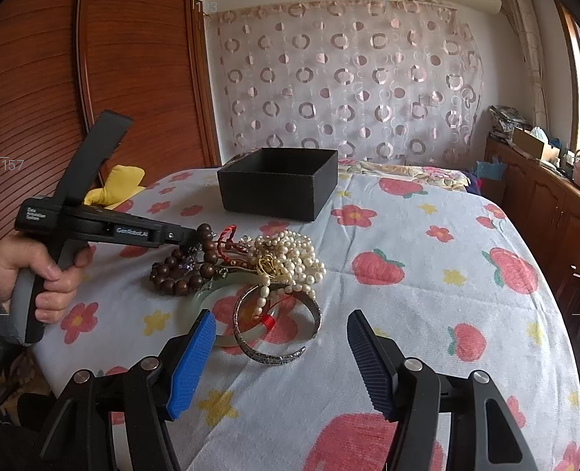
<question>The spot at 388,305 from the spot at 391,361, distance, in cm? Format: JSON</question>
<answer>{"estimate_cm": 11.3}</answer>
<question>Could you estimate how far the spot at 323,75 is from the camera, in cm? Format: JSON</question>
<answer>{"estimate_cm": 175.2}</answer>
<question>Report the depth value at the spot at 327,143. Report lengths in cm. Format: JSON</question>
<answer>{"estimate_cm": 207.8}</answer>
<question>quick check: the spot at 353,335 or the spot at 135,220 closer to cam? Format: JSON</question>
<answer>{"estimate": "spot at 353,335"}</answer>
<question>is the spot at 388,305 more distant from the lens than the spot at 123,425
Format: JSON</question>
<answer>{"estimate": true}</answer>
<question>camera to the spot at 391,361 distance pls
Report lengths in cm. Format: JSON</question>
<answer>{"estimate_cm": 7.4}</answer>
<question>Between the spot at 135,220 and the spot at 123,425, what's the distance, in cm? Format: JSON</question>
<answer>{"estimate_cm": 14.3}</answer>
